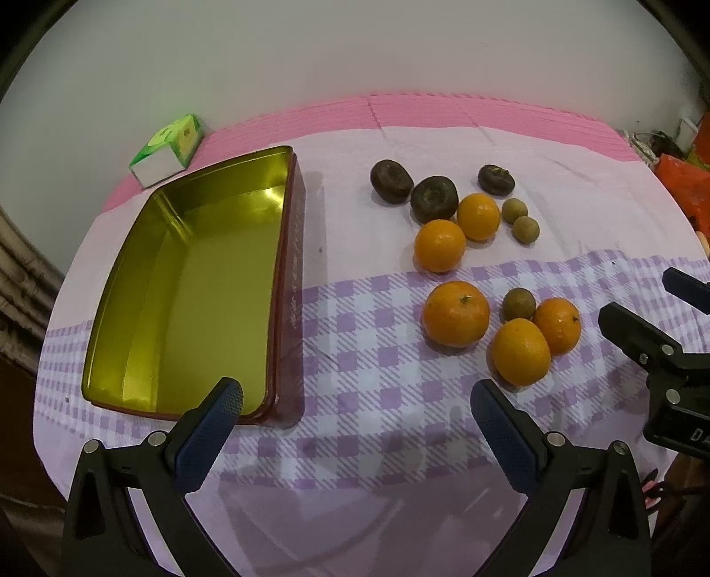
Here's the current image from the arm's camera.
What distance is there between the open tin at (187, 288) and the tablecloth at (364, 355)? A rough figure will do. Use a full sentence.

From the open tin at (187, 288) to the tablecloth at (364, 355) it is 17 cm.

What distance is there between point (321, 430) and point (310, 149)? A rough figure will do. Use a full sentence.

From point (321, 430) to point (310, 149) it is 31 cm.

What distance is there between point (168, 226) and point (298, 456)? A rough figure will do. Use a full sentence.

From point (168, 226) to point (298, 456) it is 28 cm.

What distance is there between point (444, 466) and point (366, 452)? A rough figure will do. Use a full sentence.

From point (444, 466) to point (366, 452) it is 5 cm.

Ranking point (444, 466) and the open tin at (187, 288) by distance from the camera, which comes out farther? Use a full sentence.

Of point (444, 466) and the open tin at (187, 288), the one with the larger depth is the open tin at (187, 288).

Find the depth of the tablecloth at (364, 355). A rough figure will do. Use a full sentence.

The tablecloth at (364, 355) sits 17 cm from the camera.

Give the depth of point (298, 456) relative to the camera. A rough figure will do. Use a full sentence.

Point (298, 456) sits 14 cm from the camera.

